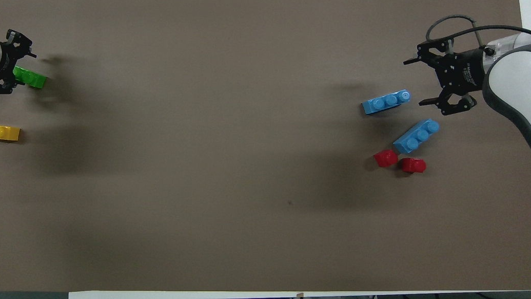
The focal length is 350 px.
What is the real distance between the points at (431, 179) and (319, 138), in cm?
28.4
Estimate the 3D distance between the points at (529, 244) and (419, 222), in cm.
25.2
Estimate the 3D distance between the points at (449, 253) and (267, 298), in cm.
43.6
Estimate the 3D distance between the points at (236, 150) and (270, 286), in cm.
32.1
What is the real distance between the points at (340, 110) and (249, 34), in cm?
29.3
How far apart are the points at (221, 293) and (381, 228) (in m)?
0.403
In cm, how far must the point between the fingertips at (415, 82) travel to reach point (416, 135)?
15.0
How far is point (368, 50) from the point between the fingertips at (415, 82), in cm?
18.5
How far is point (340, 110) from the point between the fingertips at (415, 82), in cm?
18.5
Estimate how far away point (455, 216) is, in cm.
83.6
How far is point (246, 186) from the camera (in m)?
0.841
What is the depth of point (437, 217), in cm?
83.5
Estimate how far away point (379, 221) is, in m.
0.833
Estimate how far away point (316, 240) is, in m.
0.822
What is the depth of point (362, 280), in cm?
81.3
